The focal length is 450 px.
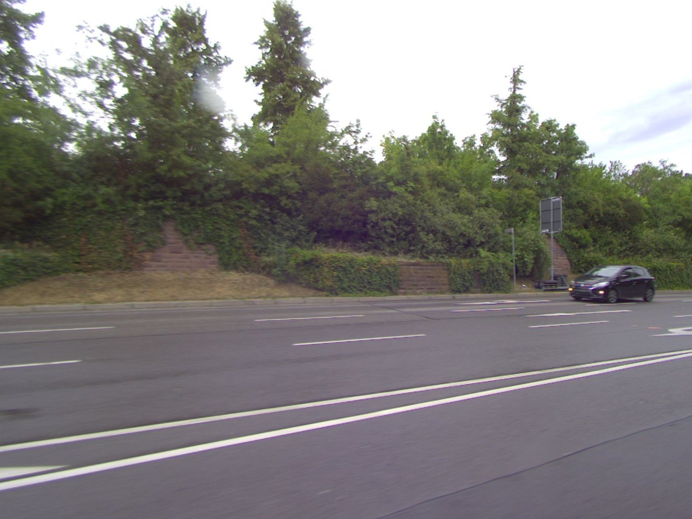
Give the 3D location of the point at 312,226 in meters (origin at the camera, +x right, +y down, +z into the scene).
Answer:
(-1.39, -1.32, 18.76)

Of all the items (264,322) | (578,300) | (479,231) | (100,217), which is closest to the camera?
(264,322)

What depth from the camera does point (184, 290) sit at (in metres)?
14.8

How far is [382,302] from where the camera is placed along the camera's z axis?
1546 cm

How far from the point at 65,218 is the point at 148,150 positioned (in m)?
3.40

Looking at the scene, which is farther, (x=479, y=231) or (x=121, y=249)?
(x=479, y=231)

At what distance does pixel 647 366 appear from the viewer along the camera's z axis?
657 centimetres

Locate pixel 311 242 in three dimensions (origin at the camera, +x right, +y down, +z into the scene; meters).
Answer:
(-1.39, -0.67, 18.41)

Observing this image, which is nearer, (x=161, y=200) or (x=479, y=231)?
(x=161, y=200)

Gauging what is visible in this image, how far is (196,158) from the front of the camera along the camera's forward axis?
16.5m

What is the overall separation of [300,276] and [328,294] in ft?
4.53

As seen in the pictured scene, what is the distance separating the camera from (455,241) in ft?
65.0

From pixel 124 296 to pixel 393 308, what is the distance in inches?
317

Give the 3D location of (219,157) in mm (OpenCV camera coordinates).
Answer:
(-4856, -3744, 17423)

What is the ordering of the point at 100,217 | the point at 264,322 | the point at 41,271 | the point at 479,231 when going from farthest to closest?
the point at 479,231
the point at 100,217
the point at 41,271
the point at 264,322

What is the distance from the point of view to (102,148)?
1489 cm

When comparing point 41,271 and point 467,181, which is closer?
point 41,271

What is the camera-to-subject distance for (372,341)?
8409mm

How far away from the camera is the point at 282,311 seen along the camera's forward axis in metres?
12.7

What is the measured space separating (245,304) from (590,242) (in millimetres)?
22050

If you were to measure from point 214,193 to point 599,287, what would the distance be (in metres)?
15.3

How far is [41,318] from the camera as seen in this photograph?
1071cm

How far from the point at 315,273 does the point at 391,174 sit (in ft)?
20.2
